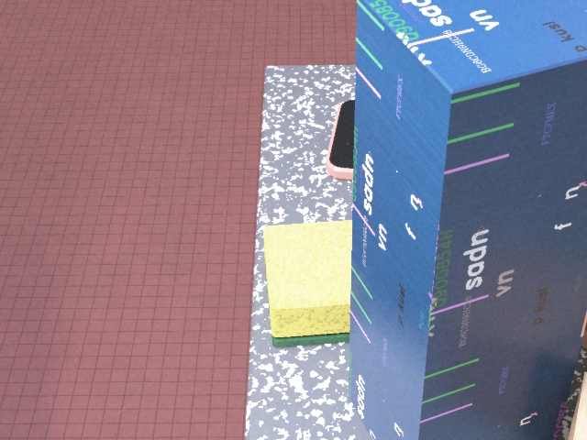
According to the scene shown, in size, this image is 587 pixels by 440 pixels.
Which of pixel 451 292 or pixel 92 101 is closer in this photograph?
pixel 451 292

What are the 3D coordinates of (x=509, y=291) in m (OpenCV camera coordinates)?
(0.078, 0.026, 0.369)

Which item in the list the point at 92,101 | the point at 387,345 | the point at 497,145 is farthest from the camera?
the point at 92,101

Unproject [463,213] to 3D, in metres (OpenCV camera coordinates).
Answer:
(0.055, -0.002, 0.333)

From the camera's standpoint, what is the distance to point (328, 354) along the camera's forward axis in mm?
504

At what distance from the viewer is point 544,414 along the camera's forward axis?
1.417ft

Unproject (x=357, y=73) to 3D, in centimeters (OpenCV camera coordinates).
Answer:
(2.3, -5.2, 36.4)

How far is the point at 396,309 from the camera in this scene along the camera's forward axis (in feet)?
1.28

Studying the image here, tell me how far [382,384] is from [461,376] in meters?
0.05

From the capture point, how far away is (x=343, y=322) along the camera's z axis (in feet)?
1.64

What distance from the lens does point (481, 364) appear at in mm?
391

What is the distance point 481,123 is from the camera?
311 millimetres

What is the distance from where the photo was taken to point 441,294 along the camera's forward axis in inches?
13.97

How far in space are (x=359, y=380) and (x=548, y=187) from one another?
0.15 metres

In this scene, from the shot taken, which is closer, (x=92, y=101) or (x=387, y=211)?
(x=387, y=211)

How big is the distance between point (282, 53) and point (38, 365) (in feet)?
2.70

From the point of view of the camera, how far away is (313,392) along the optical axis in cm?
48.6

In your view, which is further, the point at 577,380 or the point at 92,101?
the point at 92,101

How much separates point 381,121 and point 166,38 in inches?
65.68

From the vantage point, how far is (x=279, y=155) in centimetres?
62.5

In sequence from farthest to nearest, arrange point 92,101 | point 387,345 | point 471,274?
point 92,101 > point 387,345 > point 471,274

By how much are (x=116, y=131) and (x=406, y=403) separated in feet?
4.59

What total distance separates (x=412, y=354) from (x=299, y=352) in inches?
4.95
